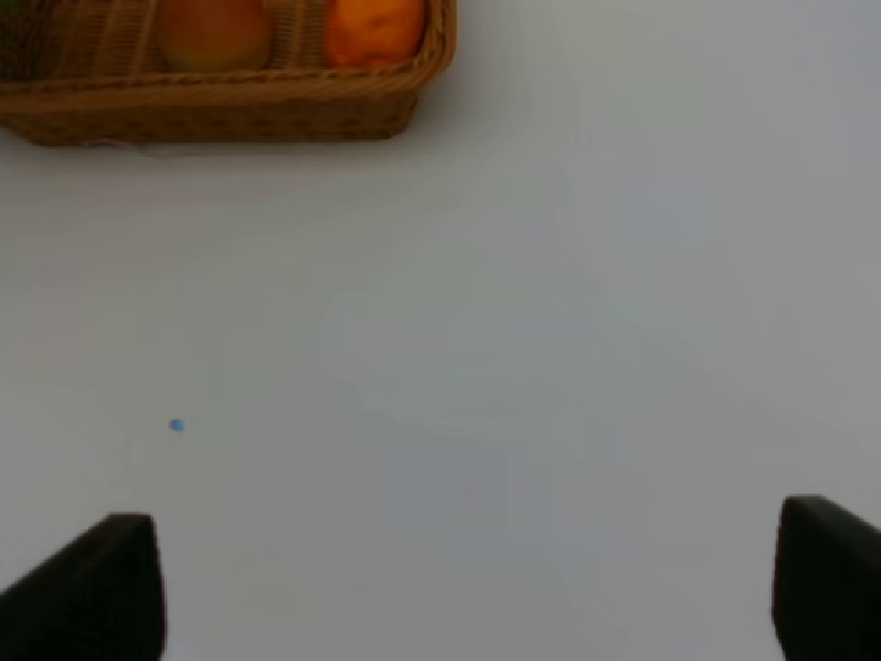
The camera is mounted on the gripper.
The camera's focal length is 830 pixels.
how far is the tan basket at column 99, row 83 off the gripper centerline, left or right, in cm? Left by 17.7 centimetres.
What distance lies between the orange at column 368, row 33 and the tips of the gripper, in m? About 0.379 metres.
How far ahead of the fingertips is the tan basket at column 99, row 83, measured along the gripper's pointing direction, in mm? About 348 millimetres.
